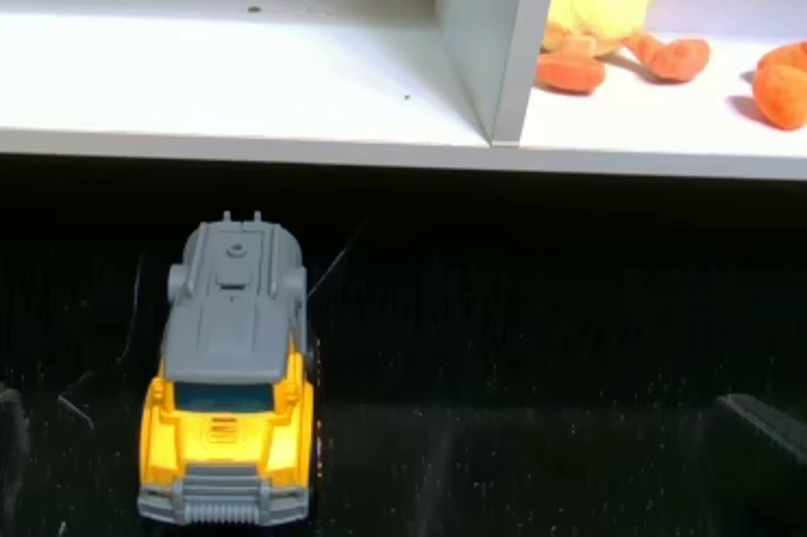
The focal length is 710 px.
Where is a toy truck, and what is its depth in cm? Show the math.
Pixel: (231, 396)
Opposite edges: (224, 522), (236, 222)
Size in pixels = sqrt((236 - 224)**2 + (522 - 222)**2) = 300 px
Physical size ~ 10.5 cm
Depth = focal length * physical size / size in pixels = 710 * 10.5 / 300 = 24.9 cm
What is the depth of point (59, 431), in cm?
28.1
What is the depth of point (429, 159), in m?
0.300
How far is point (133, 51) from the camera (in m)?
0.360
